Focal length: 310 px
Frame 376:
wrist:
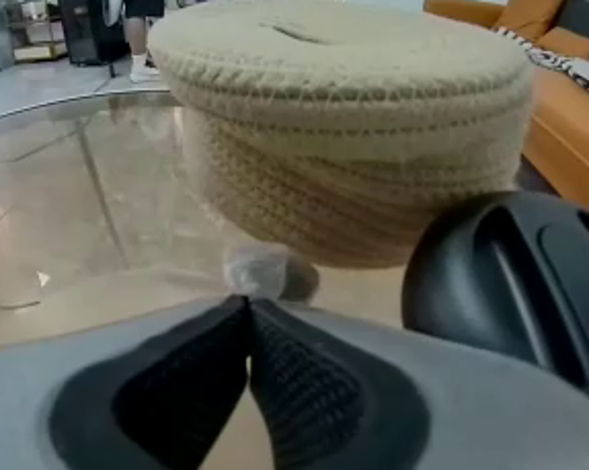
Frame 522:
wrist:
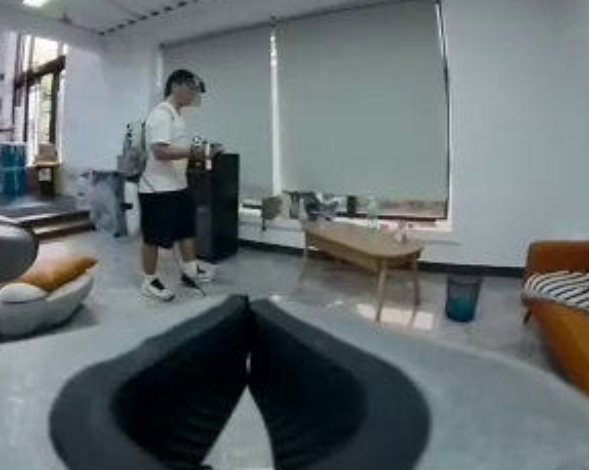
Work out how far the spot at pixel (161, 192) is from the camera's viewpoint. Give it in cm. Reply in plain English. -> 188.7cm or so.
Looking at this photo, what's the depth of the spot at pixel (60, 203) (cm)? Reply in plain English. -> It's 378.5cm away.
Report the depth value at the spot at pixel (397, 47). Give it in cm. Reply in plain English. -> Maybe 257.3cm.
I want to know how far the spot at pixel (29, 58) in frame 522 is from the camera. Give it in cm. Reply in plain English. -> 375.9cm, roughly.
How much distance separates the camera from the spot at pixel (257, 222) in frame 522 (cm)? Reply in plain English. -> Depth: 332.5cm.
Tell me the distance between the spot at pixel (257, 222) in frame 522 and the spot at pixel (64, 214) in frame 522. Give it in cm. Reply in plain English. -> That's roughly 256.2cm.
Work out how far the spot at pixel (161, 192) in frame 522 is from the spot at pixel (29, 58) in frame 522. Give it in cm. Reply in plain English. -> 508.8cm or so.
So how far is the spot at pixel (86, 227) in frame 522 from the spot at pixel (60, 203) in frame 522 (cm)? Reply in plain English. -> roughly 72.6cm
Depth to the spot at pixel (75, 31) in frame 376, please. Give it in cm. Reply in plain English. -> 181.2cm from the camera.
